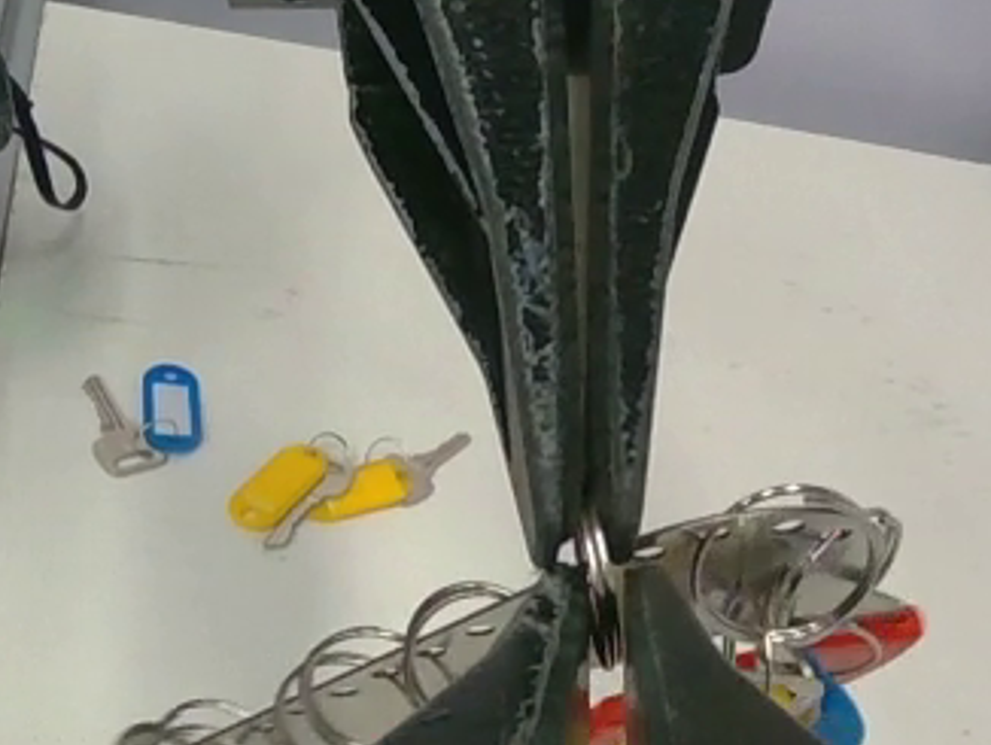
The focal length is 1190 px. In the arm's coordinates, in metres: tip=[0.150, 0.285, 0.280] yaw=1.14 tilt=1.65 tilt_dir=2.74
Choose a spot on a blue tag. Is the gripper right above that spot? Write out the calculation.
Blue tag: pixel (171, 393)
Going straight down, the gripper lands at: (607, 589)
Error right in the image ≈ -0.107 m
Error up in the image ≈ 0.263 m
Image right, in the arm's axes = (cos(yaw), sin(yaw)) = (cos(1.14), sin(1.14)) = (0.418, 0.909)
Image up, in the arm's axes = (-sin(yaw), cos(yaw)) = (-0.909, 0.418)
Move = error right · image right + error up · image up = -0.107 · (0.418, 0.909) + 0.263 · (-0.909, 0.418) = (-0.284, 0.013) m
Goal = tip + move = (0.150, 0.285) + (-0.284, 0.013) = (-0.134, 0.298) m
Length of the move = √((-0.284)² + 0.013²) = 0.284 m
Lined up (within 0.02 m)? 0.284 ≥ 0.02, so no
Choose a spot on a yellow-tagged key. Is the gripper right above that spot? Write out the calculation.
Yellow-tagged key: pixel (287, 478)
Going straight down, the gripper lands at: (607, 589)
Error right in the image ≈ -0.053 m
Error up in the image ≈ 0.230 m
Image right, in the arm's axes = (cos(yaw), sin(yaw)) = (cos(1.14), sin(1.14)) = (0.418, 0.909)
Image up, in the arm's axes = (-sin(yaw), cos(yaw)) = (-0.909, 0.418)
Move = error right · image right + error up · image up = -0.053 · (0.418, 0.909) + 0.230 · (-0.909, 0.418) = (-0.231, 0.048) m
Goal = tip + move = (0.150, 0.285) + (-0.231, 0.048) = (-0.081, 0.333) m
Length of the move = √((-0.231)² + 0.048²) = 0.236 m
Lined up (within 0.02 m)? 0.236 ≥ 0.02, so no
